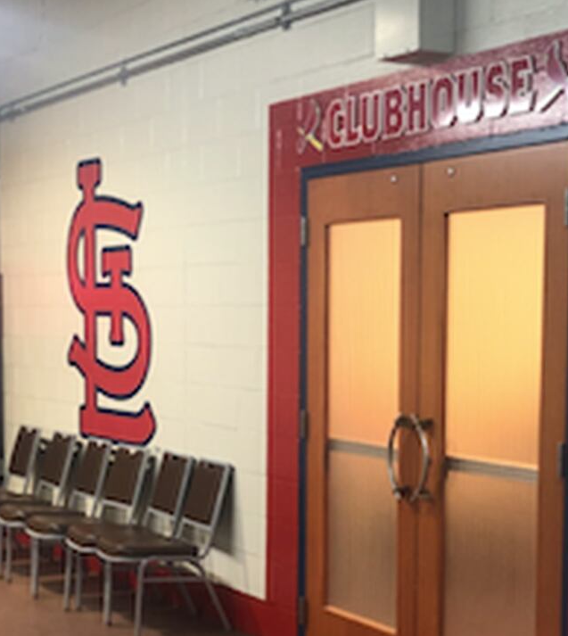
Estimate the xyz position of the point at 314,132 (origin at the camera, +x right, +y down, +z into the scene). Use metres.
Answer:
(0.13, -0.77, 5.20)

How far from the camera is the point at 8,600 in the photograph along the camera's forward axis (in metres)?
6.47

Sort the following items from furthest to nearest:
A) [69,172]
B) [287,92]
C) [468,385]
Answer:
[69,172] > [287,92] > [468,385]

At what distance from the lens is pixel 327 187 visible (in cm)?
513

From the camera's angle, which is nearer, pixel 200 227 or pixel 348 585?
pixel 348 585

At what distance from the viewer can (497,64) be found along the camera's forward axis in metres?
4.23

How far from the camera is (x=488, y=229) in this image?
4292mm

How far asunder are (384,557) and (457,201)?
143 centimetres

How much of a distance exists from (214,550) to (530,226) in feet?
8.65

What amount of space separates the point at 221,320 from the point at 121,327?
3.63 feet

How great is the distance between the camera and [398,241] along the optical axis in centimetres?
473

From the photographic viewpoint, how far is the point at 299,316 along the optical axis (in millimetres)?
5329

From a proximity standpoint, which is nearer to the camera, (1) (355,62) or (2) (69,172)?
(1) (355,62)

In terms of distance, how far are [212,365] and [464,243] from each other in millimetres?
1956

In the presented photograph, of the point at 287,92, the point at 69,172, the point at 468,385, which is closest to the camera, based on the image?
the point at 468,385

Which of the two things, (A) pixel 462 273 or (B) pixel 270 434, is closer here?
(A) pixel 462 273

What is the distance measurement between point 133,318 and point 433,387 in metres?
2.62

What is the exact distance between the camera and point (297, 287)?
5.34 meters

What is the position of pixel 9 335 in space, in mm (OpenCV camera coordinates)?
(-1830, 123, 8473)

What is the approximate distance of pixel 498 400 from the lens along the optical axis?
4250mm

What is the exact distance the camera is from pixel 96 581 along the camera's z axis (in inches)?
275

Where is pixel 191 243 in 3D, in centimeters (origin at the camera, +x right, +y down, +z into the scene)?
(-45, -36, 619)

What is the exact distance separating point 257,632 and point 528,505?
6.47 ft
